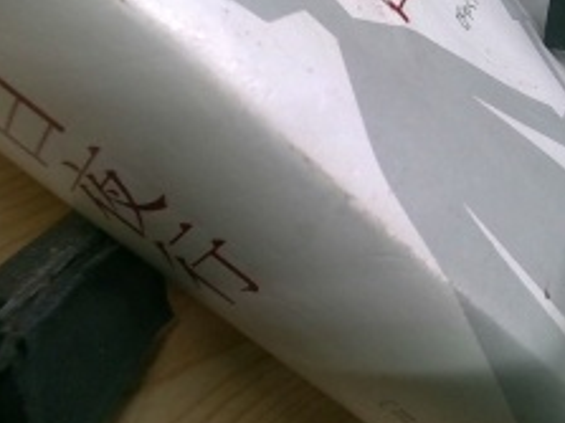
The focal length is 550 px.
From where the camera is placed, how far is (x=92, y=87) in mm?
64

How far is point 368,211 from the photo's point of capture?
6.6 cm

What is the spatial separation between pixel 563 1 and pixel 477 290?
0.261 feet

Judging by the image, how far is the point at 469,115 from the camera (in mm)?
80

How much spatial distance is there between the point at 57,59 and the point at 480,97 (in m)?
0.061

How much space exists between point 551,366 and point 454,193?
0.025m

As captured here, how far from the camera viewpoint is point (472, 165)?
0.075 metres

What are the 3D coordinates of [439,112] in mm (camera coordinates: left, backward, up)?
(-22, -75, 14)

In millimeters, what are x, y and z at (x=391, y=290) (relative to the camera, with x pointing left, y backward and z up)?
(-14, -68, -10)

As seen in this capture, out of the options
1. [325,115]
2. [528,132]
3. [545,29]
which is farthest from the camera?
[545,29]

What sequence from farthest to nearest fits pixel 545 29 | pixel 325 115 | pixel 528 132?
pixel 545 29 > pixel 528 132 > pixel 325 115

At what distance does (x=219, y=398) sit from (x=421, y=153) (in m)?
0.062

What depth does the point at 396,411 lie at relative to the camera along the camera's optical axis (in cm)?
8.2

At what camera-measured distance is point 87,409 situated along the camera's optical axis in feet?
0.241

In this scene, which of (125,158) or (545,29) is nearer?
(125,158)

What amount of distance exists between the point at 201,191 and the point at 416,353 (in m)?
0.036

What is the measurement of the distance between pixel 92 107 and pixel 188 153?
0.039ft

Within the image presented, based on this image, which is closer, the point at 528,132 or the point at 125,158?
the point at 125,158

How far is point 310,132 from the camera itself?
6.2 cm

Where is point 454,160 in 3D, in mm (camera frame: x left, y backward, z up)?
(-24, -73, 7)

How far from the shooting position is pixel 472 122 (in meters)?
0.080

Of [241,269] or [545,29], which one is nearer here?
[241,269]

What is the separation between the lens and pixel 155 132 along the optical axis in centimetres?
6.5
